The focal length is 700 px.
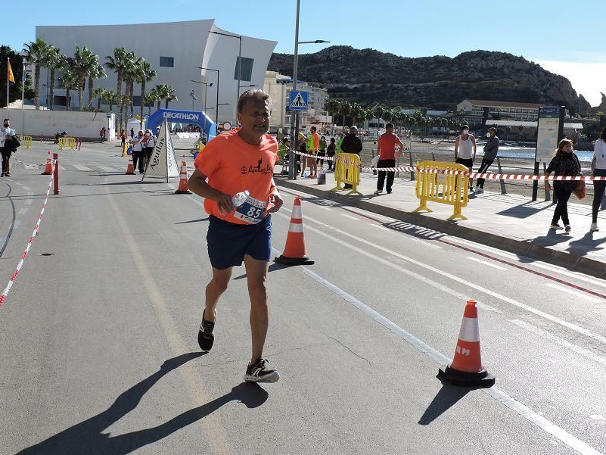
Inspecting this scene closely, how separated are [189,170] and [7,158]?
8.17m

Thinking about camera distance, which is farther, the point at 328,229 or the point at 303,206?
the point at 303,206

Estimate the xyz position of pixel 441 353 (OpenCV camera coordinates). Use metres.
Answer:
(1.11, 1.02, 5.65)

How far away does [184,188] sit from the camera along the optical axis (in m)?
19.7

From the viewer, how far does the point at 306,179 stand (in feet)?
88.8

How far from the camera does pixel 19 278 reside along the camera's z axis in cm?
804

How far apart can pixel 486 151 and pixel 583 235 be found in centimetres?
865

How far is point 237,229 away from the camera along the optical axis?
192 inches

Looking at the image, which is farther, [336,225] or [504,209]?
[504,209]

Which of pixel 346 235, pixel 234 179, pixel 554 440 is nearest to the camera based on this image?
pixel 554 440

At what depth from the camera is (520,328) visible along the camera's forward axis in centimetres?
652

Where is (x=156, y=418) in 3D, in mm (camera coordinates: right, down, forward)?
(-871, 1137, 4189)

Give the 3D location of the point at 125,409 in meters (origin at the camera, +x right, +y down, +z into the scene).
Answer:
(-1.08, 1.12, 4.30)

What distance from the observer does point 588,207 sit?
60.3 feet

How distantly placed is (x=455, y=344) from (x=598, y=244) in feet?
21.9

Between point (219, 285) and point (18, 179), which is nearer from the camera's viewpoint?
point (219, 285)

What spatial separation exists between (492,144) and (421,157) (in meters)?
27.7

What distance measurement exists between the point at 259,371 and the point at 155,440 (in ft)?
3.40

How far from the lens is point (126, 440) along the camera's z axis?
3.87 metres

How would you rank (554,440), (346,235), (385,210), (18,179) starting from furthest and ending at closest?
1. (18,179)
2. (385,210)
3. (346,235)
4. (554,440)

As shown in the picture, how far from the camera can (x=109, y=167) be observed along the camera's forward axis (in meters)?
31.9

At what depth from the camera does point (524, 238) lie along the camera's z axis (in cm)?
1193

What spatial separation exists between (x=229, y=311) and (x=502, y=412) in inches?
118
